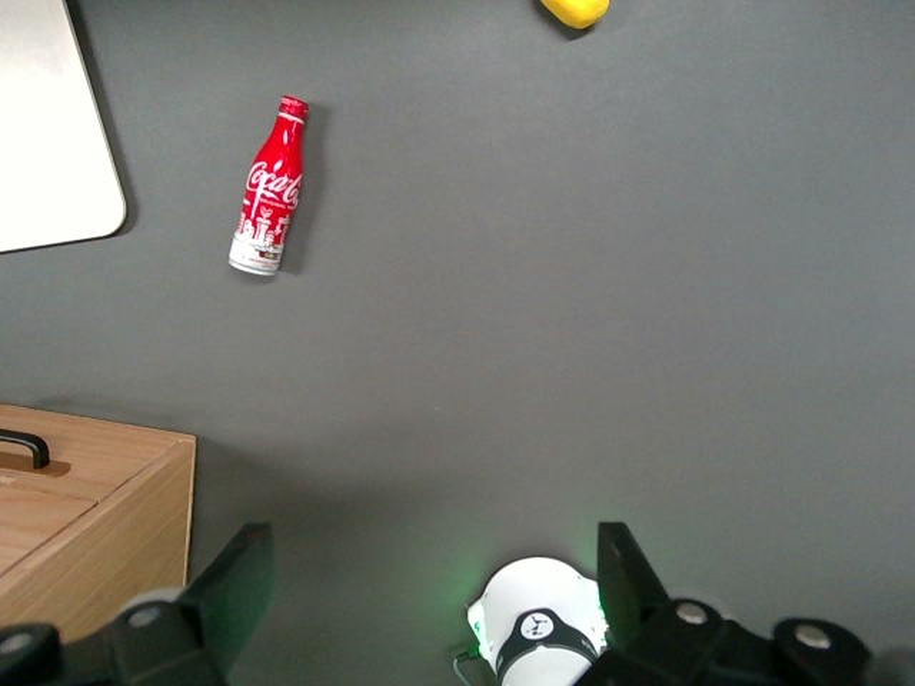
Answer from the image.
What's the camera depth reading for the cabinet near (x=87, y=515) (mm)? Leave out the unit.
523
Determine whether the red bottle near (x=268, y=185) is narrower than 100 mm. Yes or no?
Yes.
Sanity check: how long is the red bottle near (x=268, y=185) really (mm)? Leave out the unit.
190
